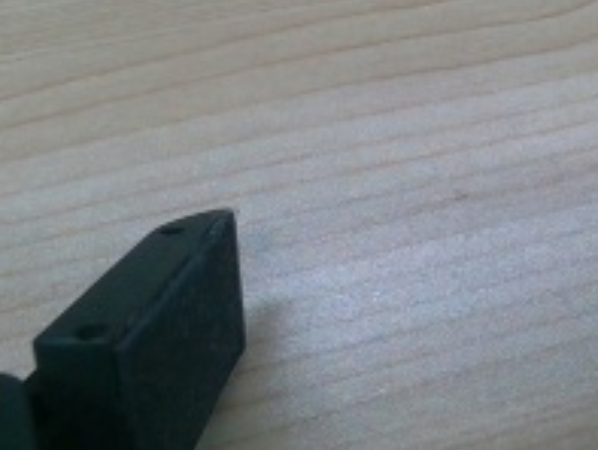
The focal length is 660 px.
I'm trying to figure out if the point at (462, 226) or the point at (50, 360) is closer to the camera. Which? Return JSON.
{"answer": "point at (50, 360)"}
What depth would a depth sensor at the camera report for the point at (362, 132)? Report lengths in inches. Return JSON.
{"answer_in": 6.6}
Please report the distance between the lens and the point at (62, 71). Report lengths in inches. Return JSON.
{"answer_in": 7.2}
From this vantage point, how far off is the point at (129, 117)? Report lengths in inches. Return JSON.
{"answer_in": 6.8}
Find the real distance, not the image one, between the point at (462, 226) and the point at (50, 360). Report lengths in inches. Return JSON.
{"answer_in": 4.2}
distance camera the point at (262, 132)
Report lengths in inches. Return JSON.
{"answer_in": 6.6}
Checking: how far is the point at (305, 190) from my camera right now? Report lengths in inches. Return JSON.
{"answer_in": 6.3}
